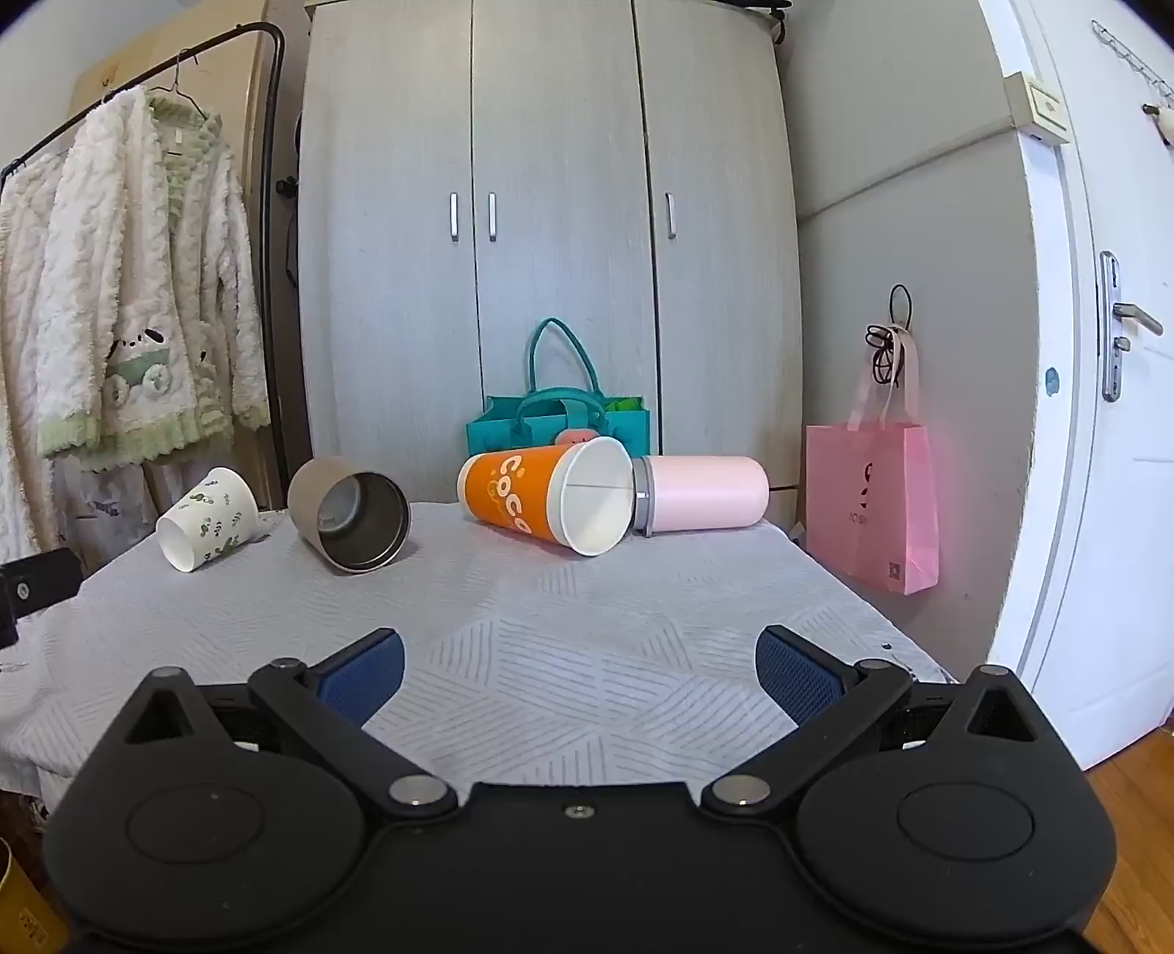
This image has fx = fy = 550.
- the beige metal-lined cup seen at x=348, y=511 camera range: 40 cm
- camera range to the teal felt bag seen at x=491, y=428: 85 cm
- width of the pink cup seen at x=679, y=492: 6 cm
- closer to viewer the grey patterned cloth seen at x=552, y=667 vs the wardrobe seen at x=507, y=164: the grey patterned cloth
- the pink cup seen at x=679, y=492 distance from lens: 42 cm
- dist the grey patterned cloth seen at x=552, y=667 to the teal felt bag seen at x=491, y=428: 64 cm
